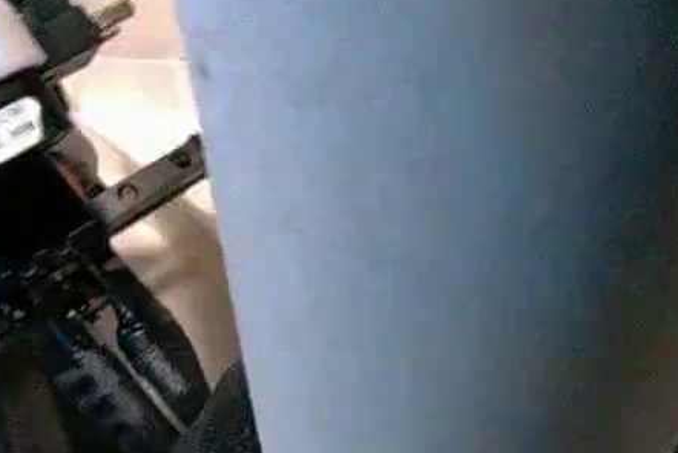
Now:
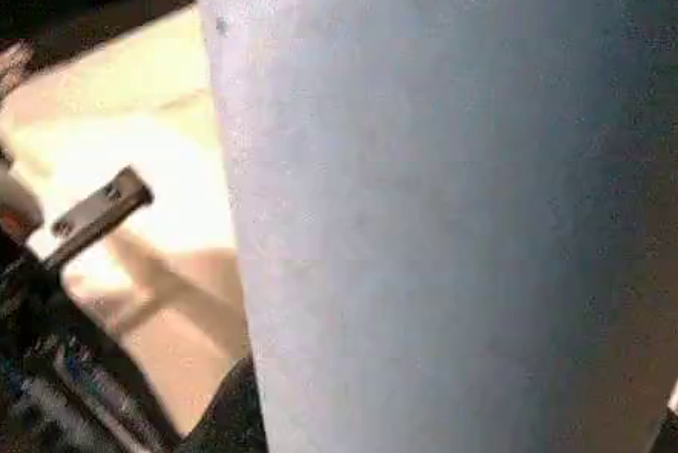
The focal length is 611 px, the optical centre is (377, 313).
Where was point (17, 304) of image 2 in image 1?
[76, 267]
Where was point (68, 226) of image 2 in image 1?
[135, 189]
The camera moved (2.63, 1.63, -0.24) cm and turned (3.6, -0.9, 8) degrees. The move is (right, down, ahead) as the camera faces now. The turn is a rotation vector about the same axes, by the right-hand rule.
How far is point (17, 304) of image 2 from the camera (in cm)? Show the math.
Same point in image 1: (76, 267)
Lens distortion: small
With the camera's turn undone = (76, 267) rotated by (-3.6, 0.9, -8) degrees = (87, 347)
Shift in x = 87 - 17 = 70 px
Pixels from centre = 87 - 377 = -290 px
Depth = (focal length * move right - pixels from centre * move ahead) / shift = (611 * 2.63 - (-290) * (-0.24)) / 70 = (1606.93 - 69.6) / 70 = 1537.33 / 70 = 22.0 cm
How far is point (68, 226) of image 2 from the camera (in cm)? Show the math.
Same point in image 1: (135, 189)
Lens distortion: small
With the camera's turn undone = (135, 189) rotated by (-3.6, 0.9, -8) degrees = (136, 263)
Shift in x = 136 - 68 = 68 px
Pixels from centre = 136 - 377 = -241 px
Depth = (focal length * move right - pixels from centre * move ahead) / shift = (611 * 2.63 - (-241) * (-0.24)) / 68 = (1606.93 - 57.84) / 68 = 1549.09 / 68 = 22.8 cm
